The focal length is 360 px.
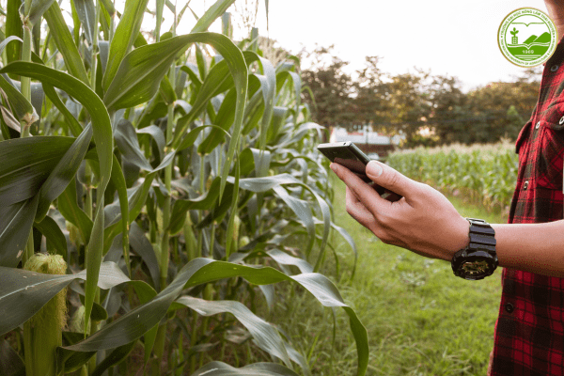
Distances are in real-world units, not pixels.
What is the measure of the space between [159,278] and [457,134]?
2573 centimetres

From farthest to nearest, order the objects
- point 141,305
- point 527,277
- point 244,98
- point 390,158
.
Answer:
point 390,158, point 527,277, point 141,305, point 244,98

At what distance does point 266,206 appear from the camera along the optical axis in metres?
2.09

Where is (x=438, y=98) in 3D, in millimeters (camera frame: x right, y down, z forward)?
(10557, -6055, 24391)

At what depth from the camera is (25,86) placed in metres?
0.50

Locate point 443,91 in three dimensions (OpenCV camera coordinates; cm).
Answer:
(1087, -650, 2439)

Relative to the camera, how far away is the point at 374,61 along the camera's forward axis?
24094 mm

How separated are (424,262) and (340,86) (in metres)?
20.5

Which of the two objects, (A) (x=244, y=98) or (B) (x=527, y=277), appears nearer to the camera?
(A) (x=244, y=98)

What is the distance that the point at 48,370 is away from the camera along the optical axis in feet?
1.65

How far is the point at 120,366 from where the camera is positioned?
93 centimetres

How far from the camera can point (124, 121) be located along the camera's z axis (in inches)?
29.0

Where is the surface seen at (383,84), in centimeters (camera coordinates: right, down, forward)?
(683, -695, 2420)

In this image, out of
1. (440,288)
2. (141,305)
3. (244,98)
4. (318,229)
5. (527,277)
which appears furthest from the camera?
(440,288)

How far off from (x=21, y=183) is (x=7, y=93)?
117 millimetres

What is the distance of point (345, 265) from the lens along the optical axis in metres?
2.73

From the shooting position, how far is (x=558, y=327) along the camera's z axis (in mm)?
706

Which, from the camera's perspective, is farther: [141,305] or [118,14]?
[118,14]

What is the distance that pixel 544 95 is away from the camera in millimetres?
797

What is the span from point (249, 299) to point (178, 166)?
86 cm

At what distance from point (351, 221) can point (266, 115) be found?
13.7 ft

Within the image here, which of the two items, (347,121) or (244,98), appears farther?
(347,121)

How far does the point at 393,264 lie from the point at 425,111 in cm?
2375
